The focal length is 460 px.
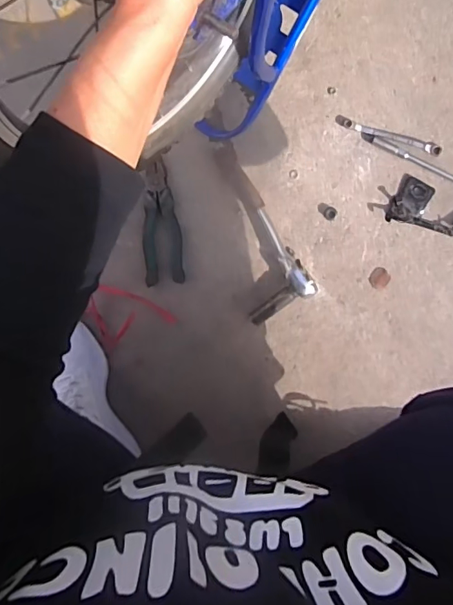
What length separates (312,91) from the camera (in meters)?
0.600

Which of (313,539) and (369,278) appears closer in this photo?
(313,539)

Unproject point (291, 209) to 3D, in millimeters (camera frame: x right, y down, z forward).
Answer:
(96, -136, 645)

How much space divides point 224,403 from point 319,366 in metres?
0.142

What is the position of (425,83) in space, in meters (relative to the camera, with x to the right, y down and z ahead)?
(0.281, -0.302, 0.562)

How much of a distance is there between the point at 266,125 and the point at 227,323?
0.290m

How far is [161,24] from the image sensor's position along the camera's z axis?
0.222 m

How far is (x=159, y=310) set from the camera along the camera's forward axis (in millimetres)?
699

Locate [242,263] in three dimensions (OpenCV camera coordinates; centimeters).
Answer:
(2.7, -6.1, 67.2)

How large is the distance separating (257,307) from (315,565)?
411 mm

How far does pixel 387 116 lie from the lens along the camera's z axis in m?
0.587

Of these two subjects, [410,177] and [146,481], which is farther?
[410,177]

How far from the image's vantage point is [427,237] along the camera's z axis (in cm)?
61.1

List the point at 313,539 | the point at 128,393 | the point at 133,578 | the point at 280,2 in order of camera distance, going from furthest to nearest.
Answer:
the point at 128,393, the point at 280,2, the point at 313,539, the point at 133,578

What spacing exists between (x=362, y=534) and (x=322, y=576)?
0.029 meters

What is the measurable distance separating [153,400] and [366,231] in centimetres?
37.9

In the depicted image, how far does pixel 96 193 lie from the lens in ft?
0.857

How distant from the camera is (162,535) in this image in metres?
0.258

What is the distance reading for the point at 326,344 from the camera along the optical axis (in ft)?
2.202

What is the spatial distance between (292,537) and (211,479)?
0.054 metres

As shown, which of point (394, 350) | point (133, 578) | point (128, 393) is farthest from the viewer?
point (128, 393)

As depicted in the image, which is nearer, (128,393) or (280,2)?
(280,2)

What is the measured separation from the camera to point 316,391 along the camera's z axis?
2.246 ft
